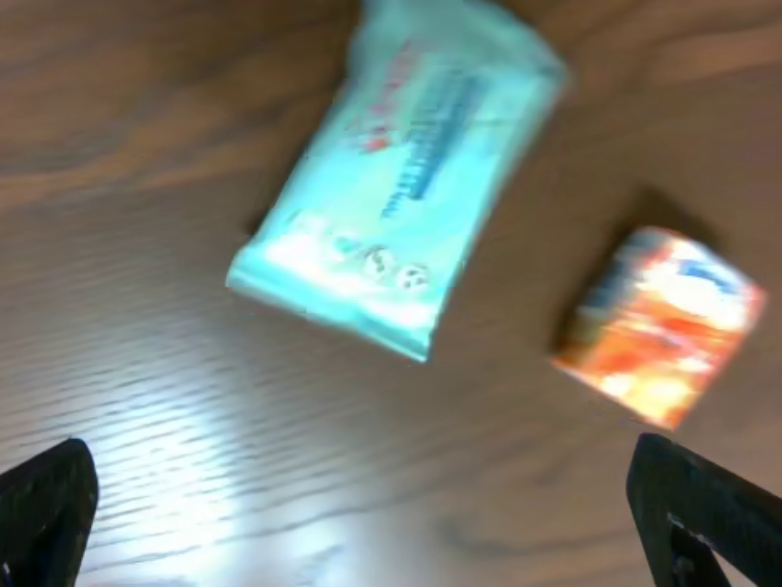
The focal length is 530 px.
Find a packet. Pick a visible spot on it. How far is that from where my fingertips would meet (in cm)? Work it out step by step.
Where the fingertips would meet: at (352, 485), depth ≈ 9.5 cm
Packet: at (663, 318), depth ≈ 22.1 cm
Ahead = object depth − fingertip depth = 22.1 − 9.5 = 12.6 cm
Right of the fingertips ≈ 13.1 cm
Down from the fingertips ≈ -2.3 cm
Distance = √(ahead² + right² + down²) = √(12.6² + 13.1² + (-2.3)²) = 18.3 cm
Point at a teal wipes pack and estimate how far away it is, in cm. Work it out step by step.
Position in the image: (355, 253)
Edges: (323, 126), (489, 209)
Size in pixels = √((489 − 323)² + (209 − 126)²) = 186 px
Physical size ≈ 7.0 cm
Depth = focal length × physical size / size in pixels = 530 × 7.0 / 186 = 19.9 cm
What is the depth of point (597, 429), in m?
0.262
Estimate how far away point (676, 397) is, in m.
0.227
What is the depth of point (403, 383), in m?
0.241
